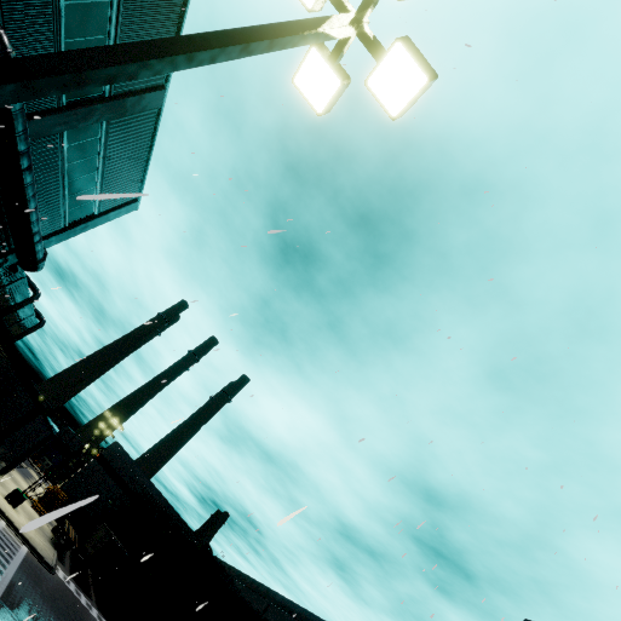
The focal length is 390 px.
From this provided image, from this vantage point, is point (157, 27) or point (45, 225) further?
point (45, 225)

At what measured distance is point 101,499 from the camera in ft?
174

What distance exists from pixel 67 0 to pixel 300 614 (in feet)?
141

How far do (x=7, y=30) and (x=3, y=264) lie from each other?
38.5 ft

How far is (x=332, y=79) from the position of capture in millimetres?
5365

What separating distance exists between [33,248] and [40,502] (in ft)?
132

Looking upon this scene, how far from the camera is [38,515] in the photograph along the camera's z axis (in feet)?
136

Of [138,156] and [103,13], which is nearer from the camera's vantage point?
[103,13]

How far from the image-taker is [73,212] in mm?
18942

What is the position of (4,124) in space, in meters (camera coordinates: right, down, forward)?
(-8.52, -5.21, 10.64)

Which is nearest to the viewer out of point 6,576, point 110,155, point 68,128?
point 68,128

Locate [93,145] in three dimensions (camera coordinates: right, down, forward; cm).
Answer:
(-895, -684, 1585)

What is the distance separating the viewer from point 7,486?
38282 millimetres

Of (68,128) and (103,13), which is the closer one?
(103,13)

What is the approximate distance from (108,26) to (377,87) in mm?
11257

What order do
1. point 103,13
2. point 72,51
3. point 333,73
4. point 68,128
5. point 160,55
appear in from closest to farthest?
point 72,51 < point 160,55 < point 333,73 < point 103,13 < point 68,128

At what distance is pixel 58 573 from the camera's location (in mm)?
31197

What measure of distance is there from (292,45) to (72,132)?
46.1ft

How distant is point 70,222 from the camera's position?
19.5 metres

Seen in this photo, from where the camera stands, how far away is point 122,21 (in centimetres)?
1173

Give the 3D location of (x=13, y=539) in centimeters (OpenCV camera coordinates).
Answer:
(-2038, 1570, 2682)

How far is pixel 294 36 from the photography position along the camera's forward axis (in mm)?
4009

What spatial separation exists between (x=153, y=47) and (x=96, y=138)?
609 inches
